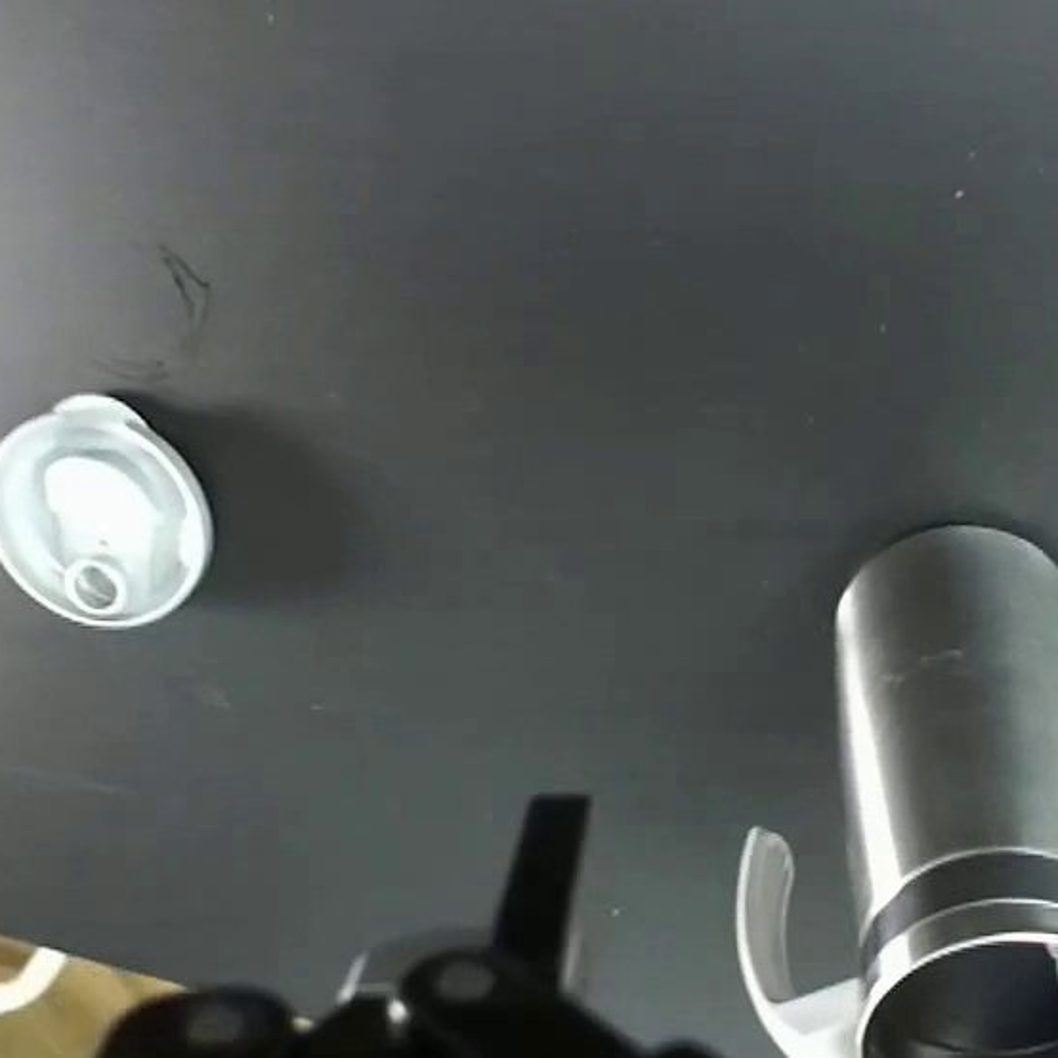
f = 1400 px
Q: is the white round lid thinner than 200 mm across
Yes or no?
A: yes
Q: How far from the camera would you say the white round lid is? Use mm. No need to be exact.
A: 559 mm
